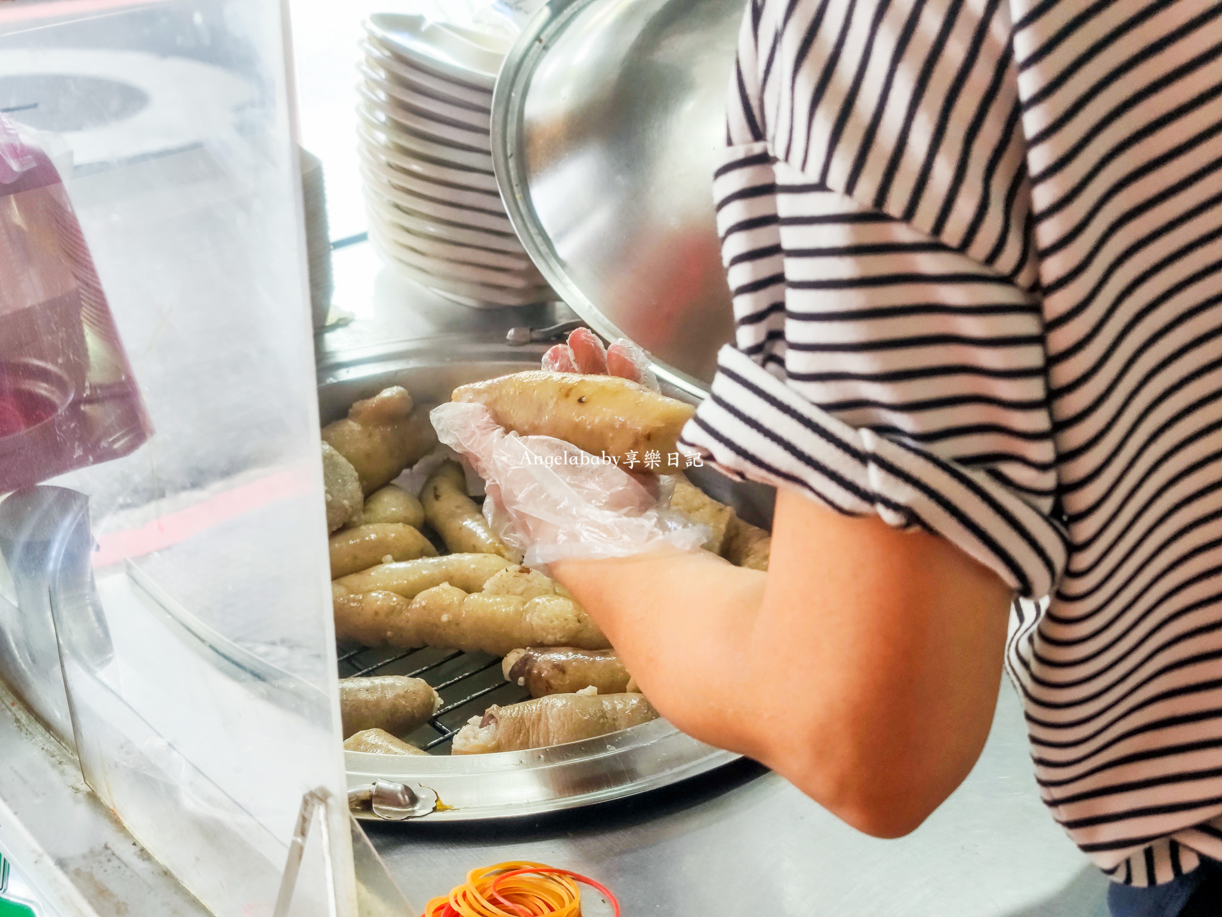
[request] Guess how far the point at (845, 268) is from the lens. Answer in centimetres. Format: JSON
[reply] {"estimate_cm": 63.0}
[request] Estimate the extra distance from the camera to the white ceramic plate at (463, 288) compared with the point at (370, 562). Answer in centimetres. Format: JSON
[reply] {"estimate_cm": 23.6}
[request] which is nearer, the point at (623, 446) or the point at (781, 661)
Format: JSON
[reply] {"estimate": "point at (781, 661)"}
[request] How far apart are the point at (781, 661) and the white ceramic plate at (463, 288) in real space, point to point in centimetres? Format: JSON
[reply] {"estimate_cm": 94.8}
